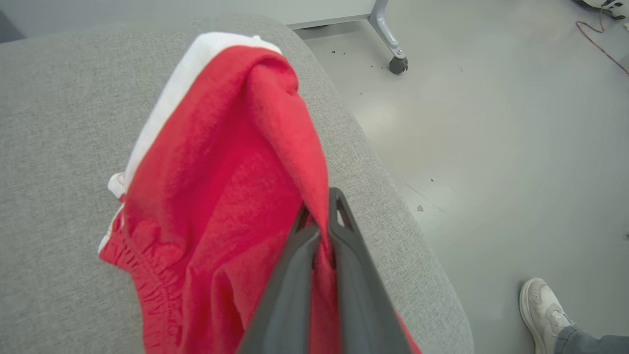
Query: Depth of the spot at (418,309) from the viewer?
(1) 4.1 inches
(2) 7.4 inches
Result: 2
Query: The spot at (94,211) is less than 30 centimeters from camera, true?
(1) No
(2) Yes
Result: 2
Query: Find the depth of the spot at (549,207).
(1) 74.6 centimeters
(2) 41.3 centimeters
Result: 1
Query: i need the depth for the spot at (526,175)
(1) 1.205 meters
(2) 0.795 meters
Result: 2
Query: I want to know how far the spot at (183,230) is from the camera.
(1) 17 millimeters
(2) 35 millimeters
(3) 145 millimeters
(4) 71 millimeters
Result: 3
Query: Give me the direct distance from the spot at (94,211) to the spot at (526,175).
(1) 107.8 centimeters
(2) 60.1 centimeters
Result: 1
